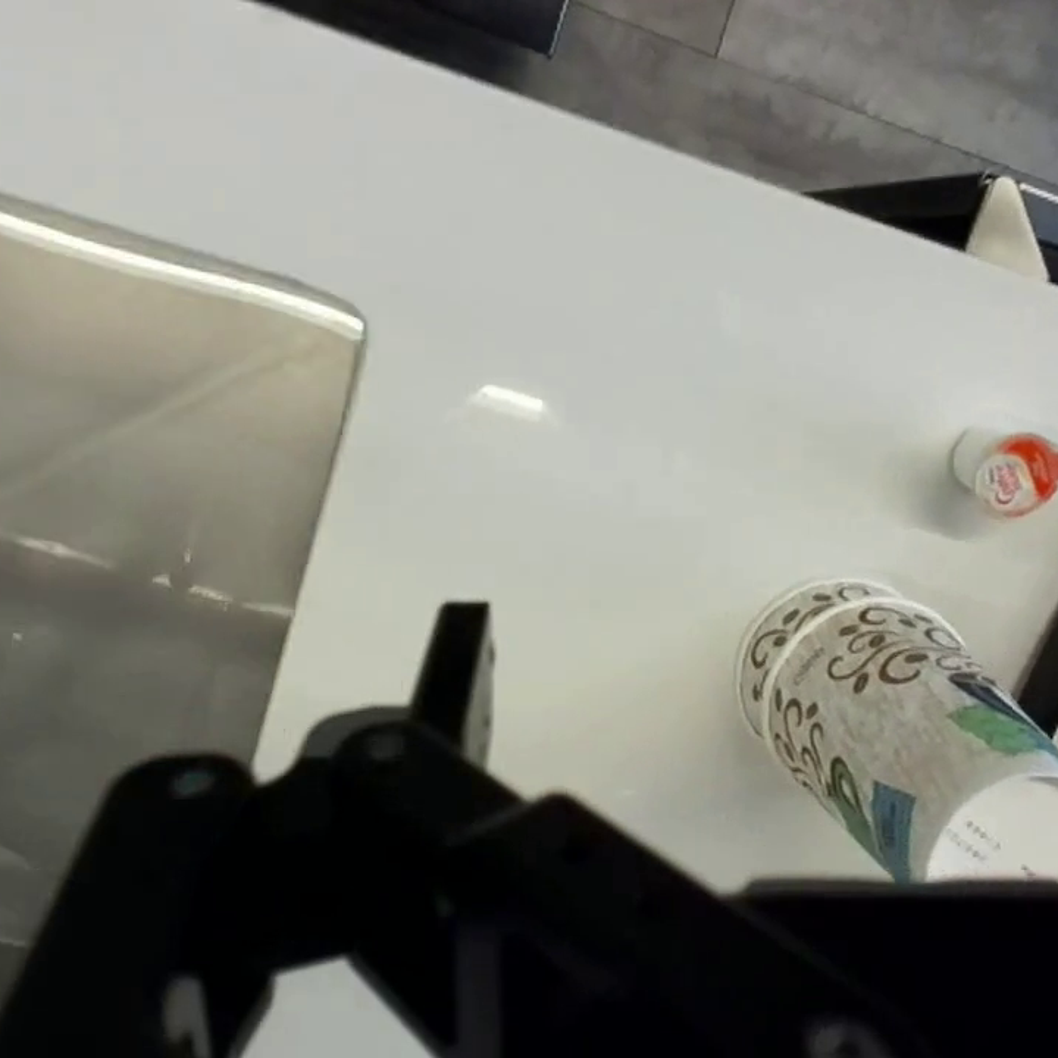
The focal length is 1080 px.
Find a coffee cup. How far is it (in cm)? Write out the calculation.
Position in the image: (876, 704)
Edges: (848, 835), (1005, 691)
Size in pixels = sqrt((1005 - 848)**2 + (835 - 691)**2) = 213 px
Real size ~ 7.0 cm
Depth = focal length * real size / size in pixels = 1080 * 7.0 / 213 = 35.5 cm
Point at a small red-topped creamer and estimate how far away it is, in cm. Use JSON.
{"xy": [1014, 472], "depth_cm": 40.9}
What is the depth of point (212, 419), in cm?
55.7
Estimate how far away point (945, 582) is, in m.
0.449
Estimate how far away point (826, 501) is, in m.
0.432
